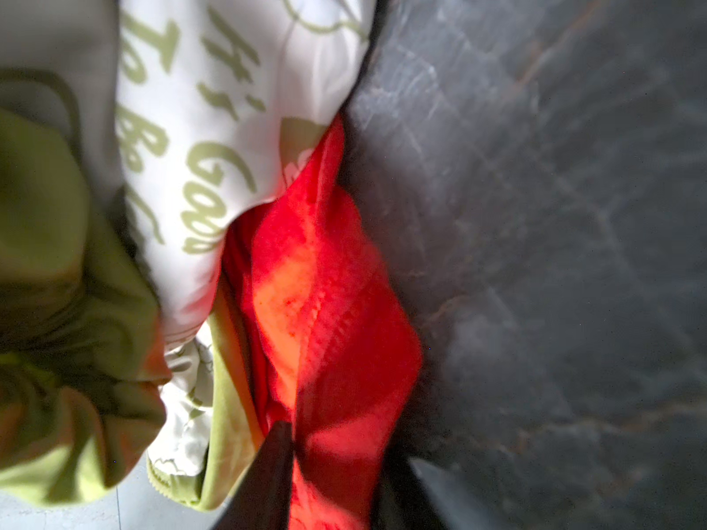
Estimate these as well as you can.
the surface at (110, 239) depth from viewpoint: 69 millimetres
3D dist the surface at (120, 233) to the surface at (39, 410): 42 millimetres
the surface at (408, 152) or the surface at (280, 377) nearer camera: The surface at (408, 152)
